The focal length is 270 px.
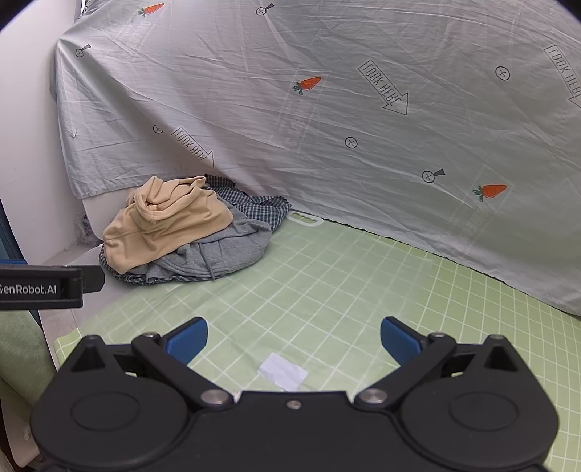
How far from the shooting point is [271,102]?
58.1cm

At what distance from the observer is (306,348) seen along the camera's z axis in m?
0.354

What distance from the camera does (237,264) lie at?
1.564ft

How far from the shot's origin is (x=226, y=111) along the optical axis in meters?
0.586

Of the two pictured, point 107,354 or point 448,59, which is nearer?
point 107,354

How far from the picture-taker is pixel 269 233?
1.764 ft

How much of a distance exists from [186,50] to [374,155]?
0.528 metres

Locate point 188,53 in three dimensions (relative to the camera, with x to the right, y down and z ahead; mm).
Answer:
(-267, -491, 490)

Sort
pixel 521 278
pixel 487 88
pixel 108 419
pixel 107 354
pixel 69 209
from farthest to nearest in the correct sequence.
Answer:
pixel 69 209
pixel 521 278
pixel 487 88
pixel 107 354
pixel 108 419

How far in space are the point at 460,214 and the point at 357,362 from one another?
1.281 ft

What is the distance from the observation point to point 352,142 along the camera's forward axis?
22.11 inches

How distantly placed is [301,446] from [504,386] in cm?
5.4

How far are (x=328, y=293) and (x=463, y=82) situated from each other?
47.2 cm

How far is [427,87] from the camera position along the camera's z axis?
40.8cm

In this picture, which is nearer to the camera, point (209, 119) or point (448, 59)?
point (448, 59)

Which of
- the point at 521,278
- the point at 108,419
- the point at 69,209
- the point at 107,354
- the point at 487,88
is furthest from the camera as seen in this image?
the point at 69,209

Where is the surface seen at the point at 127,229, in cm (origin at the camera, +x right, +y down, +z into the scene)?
(-31.2, -4.5, 42.5)

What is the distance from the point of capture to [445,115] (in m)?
0.418

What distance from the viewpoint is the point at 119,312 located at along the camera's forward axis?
38.1 centimetres

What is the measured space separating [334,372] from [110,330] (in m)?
0.351

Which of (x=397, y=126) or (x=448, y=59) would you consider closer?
(x=448, y=59)

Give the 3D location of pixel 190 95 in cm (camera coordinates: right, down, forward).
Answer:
(-26.3, -38.9, 54.4)

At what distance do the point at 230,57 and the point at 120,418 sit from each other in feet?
2.370
